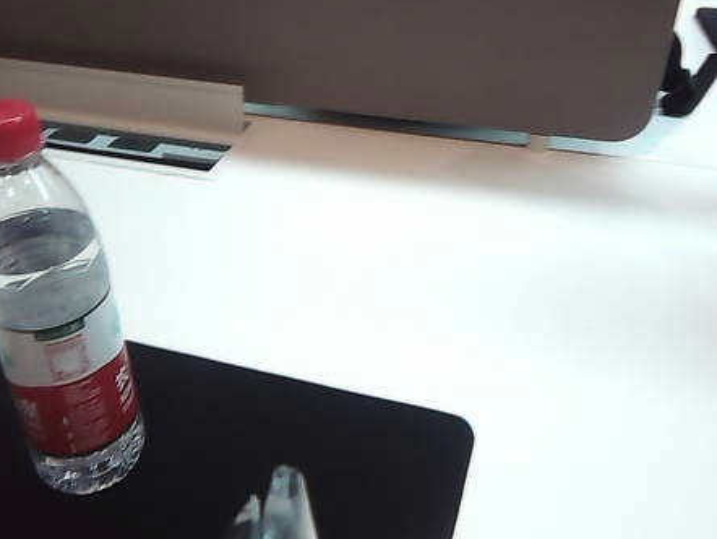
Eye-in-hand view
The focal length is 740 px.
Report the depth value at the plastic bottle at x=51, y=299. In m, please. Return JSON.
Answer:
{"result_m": 0.355}
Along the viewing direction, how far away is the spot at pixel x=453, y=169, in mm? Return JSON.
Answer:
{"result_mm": 749}
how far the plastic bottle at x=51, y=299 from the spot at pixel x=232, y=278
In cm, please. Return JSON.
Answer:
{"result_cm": 25.3}
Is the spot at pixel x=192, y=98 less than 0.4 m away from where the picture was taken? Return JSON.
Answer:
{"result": false}
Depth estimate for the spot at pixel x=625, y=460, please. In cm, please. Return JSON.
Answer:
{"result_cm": 46.4}
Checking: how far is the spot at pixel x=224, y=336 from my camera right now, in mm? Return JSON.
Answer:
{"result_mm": 547}
